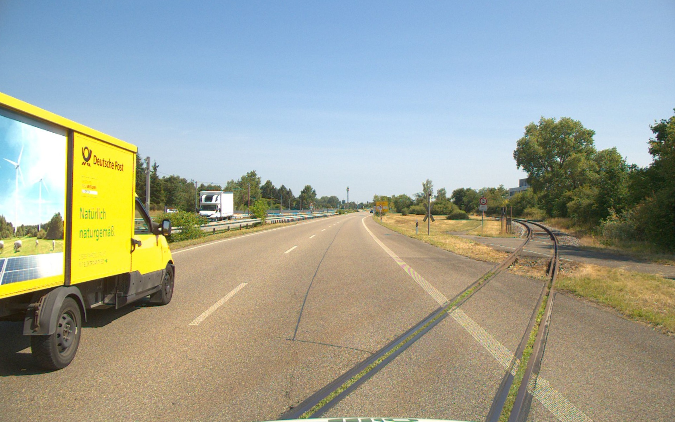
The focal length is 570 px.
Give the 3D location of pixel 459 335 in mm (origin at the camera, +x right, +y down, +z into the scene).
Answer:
(1361, 1425, 6642)

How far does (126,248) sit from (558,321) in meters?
5.60

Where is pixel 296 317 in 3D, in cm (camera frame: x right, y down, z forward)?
(-62, 140, 760)

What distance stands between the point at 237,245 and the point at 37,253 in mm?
16718

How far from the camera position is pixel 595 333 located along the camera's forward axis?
22.3 ft

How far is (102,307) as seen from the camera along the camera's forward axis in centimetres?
613

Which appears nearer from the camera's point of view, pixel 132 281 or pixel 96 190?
pixel 96 190

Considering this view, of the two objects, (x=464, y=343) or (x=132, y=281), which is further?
(x=132, y=281)

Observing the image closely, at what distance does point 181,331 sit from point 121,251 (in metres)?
1.14

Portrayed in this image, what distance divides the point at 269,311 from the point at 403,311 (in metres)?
1.92

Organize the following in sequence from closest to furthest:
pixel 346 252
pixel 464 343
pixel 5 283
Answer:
pixel 5 283 → pixel 464 343 → pixel 346 252

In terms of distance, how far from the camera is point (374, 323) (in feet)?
23.8

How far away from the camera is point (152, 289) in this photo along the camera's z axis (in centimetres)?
794

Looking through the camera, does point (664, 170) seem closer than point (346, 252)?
No

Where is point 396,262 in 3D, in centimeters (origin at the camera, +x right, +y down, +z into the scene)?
(145, 141, 1529)

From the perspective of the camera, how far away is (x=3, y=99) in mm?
4149

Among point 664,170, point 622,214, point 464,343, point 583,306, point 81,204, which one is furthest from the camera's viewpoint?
point 622,214

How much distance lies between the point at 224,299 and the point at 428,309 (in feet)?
10.4

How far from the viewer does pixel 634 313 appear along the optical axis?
8171 mm

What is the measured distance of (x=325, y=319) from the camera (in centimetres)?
743

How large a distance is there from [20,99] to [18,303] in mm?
1496

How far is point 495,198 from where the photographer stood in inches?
1768

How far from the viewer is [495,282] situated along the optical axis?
11.3 m
